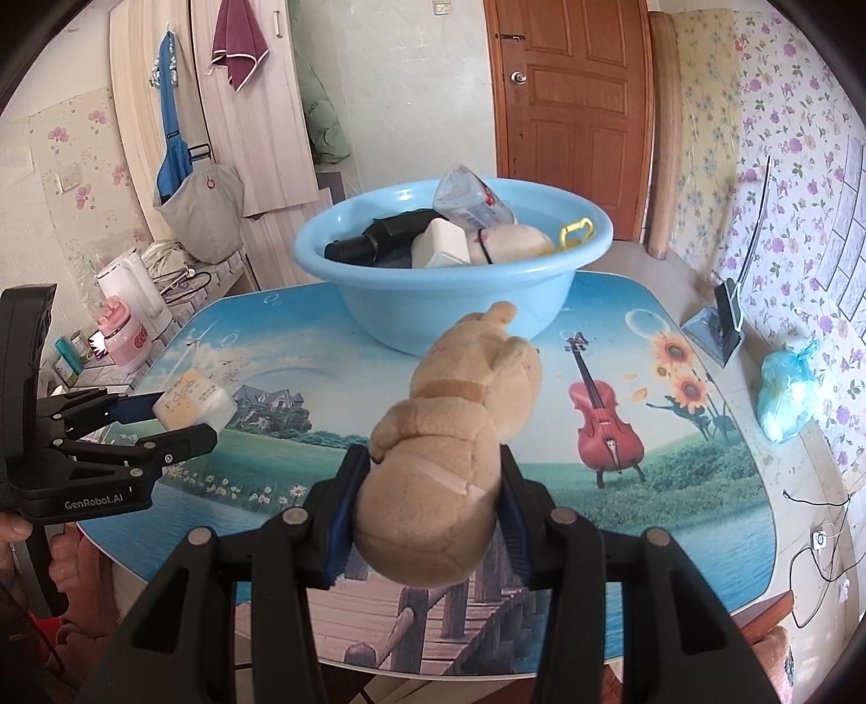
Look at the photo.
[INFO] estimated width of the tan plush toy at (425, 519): 0.040 m
